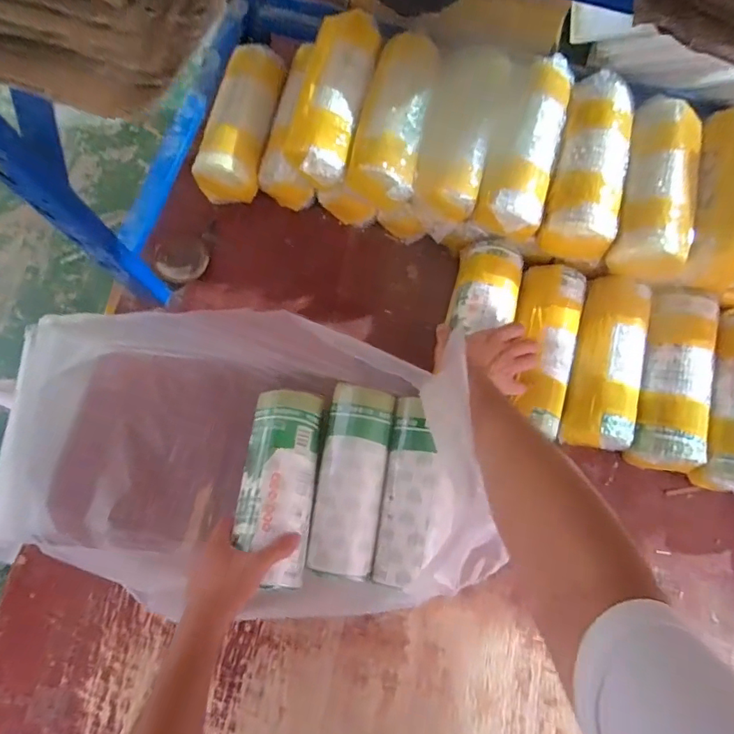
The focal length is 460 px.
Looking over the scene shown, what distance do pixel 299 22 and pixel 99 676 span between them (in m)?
1.05

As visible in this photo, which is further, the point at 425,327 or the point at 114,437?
the point at 425,327

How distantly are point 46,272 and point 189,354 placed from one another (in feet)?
4.13

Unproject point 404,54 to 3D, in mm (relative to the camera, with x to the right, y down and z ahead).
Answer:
(55, -463, 687)

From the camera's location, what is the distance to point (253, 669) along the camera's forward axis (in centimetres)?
60.5

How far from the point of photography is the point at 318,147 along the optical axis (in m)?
0.63

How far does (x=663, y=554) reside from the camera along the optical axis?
25.72 inches

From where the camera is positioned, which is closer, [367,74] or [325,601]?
[325,601]

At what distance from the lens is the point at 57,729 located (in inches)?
22.87

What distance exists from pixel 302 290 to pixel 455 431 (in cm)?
40.4

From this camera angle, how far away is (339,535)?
57.7 cm

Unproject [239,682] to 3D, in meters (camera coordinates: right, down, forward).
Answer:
(-0.165, 0.408, 0.600)

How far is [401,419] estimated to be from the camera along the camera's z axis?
632 millimetres

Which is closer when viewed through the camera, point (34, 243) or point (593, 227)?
point (593, 227)

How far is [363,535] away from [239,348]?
0.978 feet

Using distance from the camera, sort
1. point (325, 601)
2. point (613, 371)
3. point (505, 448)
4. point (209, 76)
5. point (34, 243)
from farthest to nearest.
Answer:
point (34, 243) → point (209, 76) → point (613, 371) → point (325, 601) → point (505, 448)

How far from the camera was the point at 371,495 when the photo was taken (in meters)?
0.59

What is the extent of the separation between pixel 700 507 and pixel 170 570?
74.1cm

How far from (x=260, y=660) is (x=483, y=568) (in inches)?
13.31

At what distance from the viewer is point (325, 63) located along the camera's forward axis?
2.151 feet

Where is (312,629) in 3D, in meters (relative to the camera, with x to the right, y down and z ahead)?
(-0.073, 0.351, 0.619)

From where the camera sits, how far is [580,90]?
0.68m

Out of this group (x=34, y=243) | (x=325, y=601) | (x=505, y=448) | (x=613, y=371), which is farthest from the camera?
(x=34, y=243)
